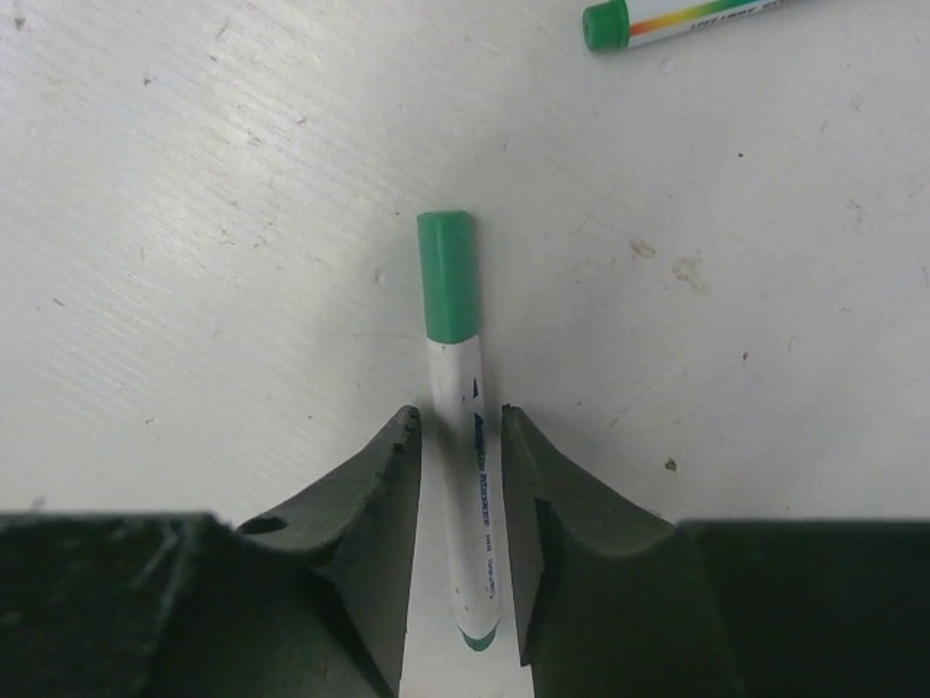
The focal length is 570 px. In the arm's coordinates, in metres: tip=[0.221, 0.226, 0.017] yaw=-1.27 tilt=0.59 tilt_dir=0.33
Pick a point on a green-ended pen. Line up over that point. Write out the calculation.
Green-ended pen: at (446, 231)
Going straight down, the gripper lands at: (461, 420)
Offset right in the picture: about -0.003 m
Offset up in the picture: about 0.049 m
Picture right, in the arm's axes = (cos(yaw), sin(yaw)) = (cos(-1.27), sin(-1.27)) = (0.296, -0.955)
Picture up, in the arm's axes = (-sin(yaw), cos(yaw)) = (0.955, 0.296)
Move = offset right * picture right + offset up * picture up = -0.003 * (0.296, -0.955) + 0.049 * (0.955, 0.296) = (0.046, 0.017) m
Goal = tip + move = (0.221, 0.226) + (0.046, 0.017) = (0.267, 0.243) m
Length of the move = sqrt(0.046^2 + 0.017^2) = 0.049 m
Lined up before the move (within 0.02 m)? 0.049 >= 0.02, so no
